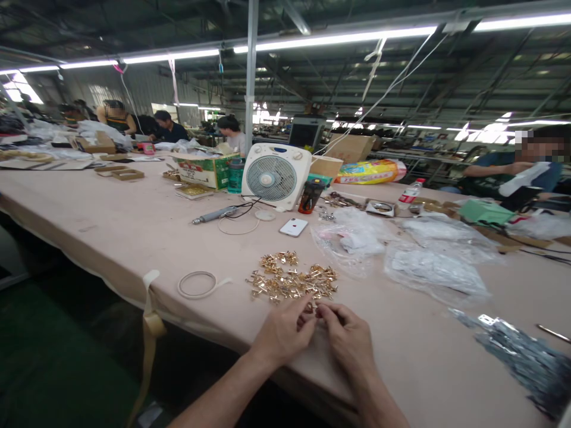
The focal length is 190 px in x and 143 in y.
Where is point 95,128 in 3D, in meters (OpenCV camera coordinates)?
(-1.694, -1.024, 1.436)

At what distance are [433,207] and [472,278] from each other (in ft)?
2.073

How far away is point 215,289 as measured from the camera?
420 mm

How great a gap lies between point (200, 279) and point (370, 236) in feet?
1.864

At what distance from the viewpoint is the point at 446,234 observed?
2.766 ft

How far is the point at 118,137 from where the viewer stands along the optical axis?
5.179ft

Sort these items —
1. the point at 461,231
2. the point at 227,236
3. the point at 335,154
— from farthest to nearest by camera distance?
1. the point at 335,154
2. the point at 461,231
3. the point at 227,236

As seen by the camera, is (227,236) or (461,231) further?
(461,231)

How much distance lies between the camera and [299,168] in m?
0.777

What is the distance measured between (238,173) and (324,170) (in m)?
0.623

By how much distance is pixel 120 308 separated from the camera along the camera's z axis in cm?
92.8

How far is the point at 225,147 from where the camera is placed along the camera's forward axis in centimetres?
91.7

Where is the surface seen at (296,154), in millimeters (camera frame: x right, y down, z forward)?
(37, -321, 756)

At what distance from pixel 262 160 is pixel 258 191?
19.0 cm

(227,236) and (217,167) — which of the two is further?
(217,167)

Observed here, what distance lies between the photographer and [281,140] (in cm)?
583.5

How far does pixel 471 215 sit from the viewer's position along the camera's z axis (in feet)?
3.368

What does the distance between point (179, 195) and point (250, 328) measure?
2.692 feet

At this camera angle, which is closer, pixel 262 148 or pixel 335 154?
pixel 262 148

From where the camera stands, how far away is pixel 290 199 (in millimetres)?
853

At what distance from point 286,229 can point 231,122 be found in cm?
197.3

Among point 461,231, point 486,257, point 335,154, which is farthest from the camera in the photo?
point 335,154

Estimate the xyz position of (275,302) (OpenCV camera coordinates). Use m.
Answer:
(-0.026, 0.264, 0.422)
